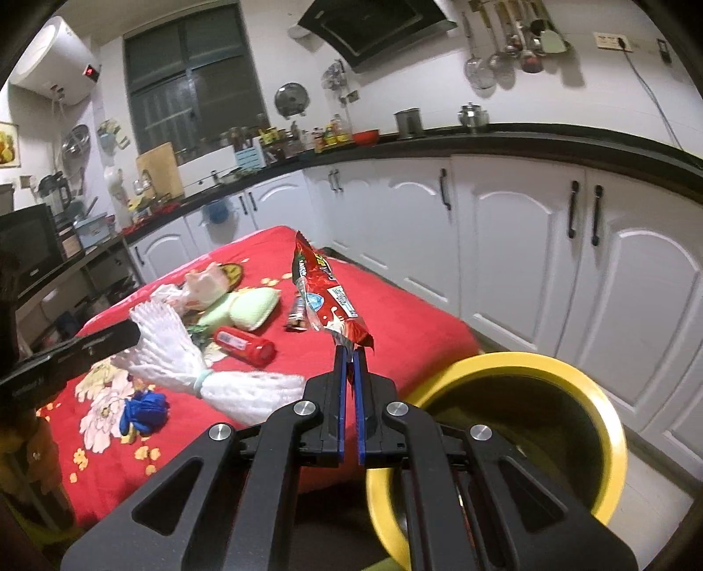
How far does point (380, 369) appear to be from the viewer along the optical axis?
258 mm

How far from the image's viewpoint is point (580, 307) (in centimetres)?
46.7

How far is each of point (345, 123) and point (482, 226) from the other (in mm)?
1608

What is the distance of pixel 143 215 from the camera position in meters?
1.52

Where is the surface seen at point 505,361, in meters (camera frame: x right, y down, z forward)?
(0.186, 0.087, 0.275)

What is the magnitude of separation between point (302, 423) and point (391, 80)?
181.3 cm

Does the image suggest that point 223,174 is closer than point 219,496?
No

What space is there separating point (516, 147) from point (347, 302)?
0.57 meters

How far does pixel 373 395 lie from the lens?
0.09 metres

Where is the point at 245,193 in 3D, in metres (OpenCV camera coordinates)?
(-0.655, -0.593, 1.534)

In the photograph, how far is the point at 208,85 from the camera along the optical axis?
1597 mm

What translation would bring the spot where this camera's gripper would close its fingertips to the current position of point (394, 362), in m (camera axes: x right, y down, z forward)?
(0.044, 0.038, 0.134)

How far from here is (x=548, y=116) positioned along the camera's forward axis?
0.68 m

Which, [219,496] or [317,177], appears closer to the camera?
[219,496]

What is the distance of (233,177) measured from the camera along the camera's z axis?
1774mm

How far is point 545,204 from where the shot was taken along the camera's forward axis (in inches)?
18.36

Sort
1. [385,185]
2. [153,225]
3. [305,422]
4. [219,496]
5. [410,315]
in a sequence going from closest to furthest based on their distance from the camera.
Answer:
[219,496], [305,422], [410,315], [385,185], [153,225]

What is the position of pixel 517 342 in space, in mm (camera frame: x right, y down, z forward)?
(521, 168, 711)

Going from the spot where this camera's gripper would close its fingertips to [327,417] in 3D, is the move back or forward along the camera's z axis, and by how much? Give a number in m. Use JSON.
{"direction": "back", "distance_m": 0.052}

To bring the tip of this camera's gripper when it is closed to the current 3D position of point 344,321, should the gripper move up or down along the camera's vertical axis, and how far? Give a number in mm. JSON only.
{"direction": "up", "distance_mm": 21}

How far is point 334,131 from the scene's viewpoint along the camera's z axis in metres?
1.80

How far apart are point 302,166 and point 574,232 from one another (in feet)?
5.26

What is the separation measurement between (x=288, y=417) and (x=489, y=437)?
0.06 m

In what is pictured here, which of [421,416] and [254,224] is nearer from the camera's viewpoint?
[421,416]

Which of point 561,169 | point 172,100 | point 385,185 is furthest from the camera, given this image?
point 172,100

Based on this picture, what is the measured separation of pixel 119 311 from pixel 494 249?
1.05 metres

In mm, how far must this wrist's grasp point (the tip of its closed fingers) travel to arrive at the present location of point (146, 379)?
145
